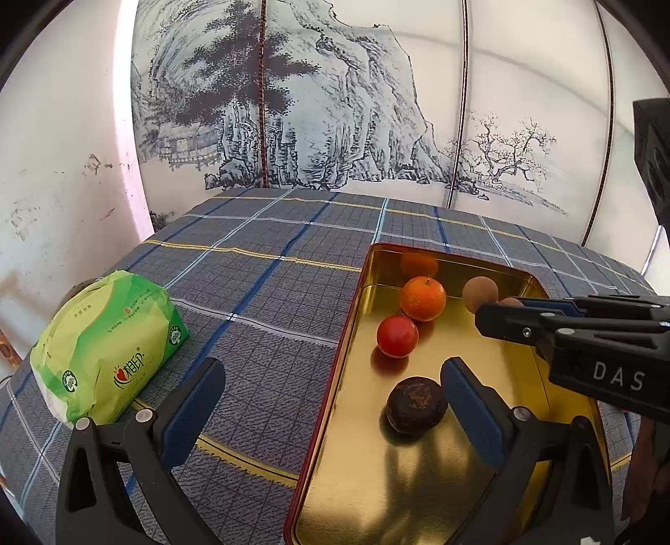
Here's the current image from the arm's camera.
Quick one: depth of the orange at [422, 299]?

20.3 cm

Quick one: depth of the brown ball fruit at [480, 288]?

13.4 cm

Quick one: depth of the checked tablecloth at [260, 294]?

24.6 cm

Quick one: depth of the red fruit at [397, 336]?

17.3 cm

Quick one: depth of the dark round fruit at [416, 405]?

13.1 cm

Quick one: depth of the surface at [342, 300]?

24.2 cm

